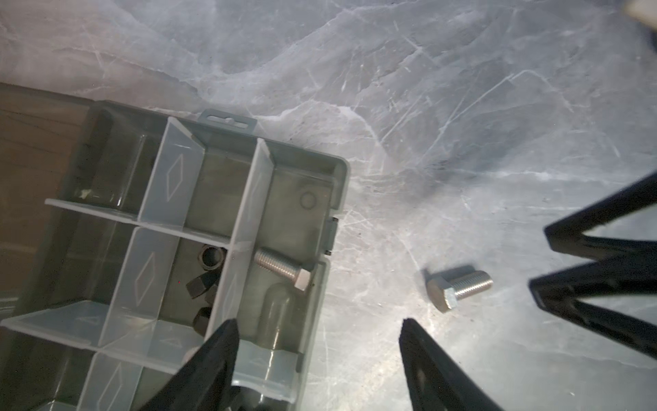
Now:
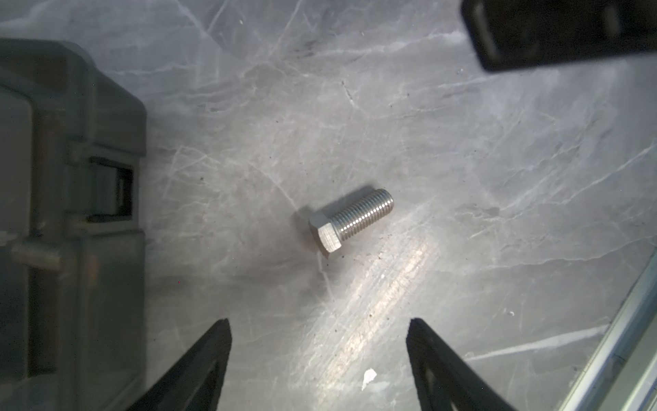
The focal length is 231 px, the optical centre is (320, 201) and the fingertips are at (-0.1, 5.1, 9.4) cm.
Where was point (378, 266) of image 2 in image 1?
[471, 327]
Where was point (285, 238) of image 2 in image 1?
[408, 288]
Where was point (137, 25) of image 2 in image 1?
[339, 131]
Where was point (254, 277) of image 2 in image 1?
[382, 310]
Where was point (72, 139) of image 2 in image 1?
[331, 207]
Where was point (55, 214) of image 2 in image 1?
[318, 247]
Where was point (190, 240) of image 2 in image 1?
[345, 273]
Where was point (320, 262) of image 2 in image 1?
[429, 311]
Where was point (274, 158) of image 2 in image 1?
[409, 231]
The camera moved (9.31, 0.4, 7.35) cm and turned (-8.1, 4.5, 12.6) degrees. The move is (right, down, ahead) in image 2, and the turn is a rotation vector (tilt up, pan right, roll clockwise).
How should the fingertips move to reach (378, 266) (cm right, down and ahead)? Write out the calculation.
In image 1: (471, 327)
Lens distortion: small
Corrected for the turn = (471, 327) rotated by (8.1, -4.5, -12.6) degrees = (457, 253)
Shift in x = 457 - 378 = 79 px
Pixels from centre = 457 - 320 = 137 px
Depth = (focal length · move right - pixels from centre · move ahead) / shift = (231 · 9.31 - 137 · 7.35) / 79 = (2150.61 - 1006.95) / 79 = 1143.66 / 79 = 14.5 cm
Right of the camera ≈ 3.6 cm
Down from the camera ≈ 3.8 cm
Offset = (right, down, depth) - fingertips = (3.6, 3.8, 14.5) - (-0.1, 5.1, 9.4) = (3.7, -1.3, 5.1) cm
Would the fingertips close on that exact spot? no
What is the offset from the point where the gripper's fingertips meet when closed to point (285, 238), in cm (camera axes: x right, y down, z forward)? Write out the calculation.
In image 1: (408, 288)
Lens distortion: small
Corrected for the turn = (408, 288) rotated by (8.1, -4.5, -12.6) degrees = (397, 233)
Shift in x = 397 - 285 = 112 px
Pixels from centre = 397 - 320 = 77 px
Depth = (focal length · move right - pixels from centre · move ahead) / shift = (231 · 9.31 - 77 · 7.35) / 112 = (2150.61 - 565.95) / 112 = 1584.66 / 112 = 14.1 cm
Right of the camera ≈ -2.1 cm
Down from the camera ≈ 2.1 cm
Offset = (right, down, depth) - fingertips = (-2.1, 2.1, 14.1) - (-0.1, 5.1, 9.4) = (-2.0, -3.0, 4.7) cm
Would the fingertips close on that exact spot? no
